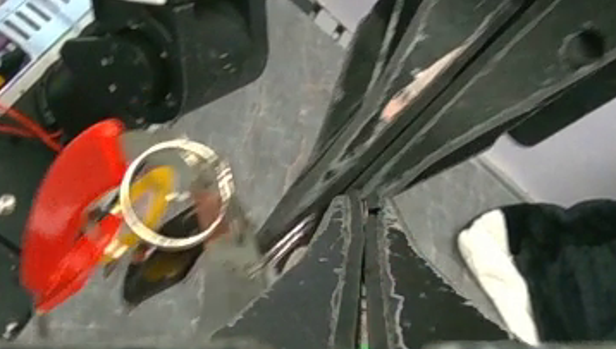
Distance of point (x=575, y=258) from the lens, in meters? Depth: 0.638 m.
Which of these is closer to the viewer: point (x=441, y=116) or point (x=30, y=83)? Point (x=441, y=116), by the look of it.
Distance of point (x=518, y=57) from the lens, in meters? Close to 0.148 m.
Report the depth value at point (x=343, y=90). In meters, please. That's 0.194 m.
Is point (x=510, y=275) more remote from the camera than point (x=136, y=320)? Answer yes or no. Yes
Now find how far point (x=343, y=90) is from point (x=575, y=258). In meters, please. It comes to 0.508 m.
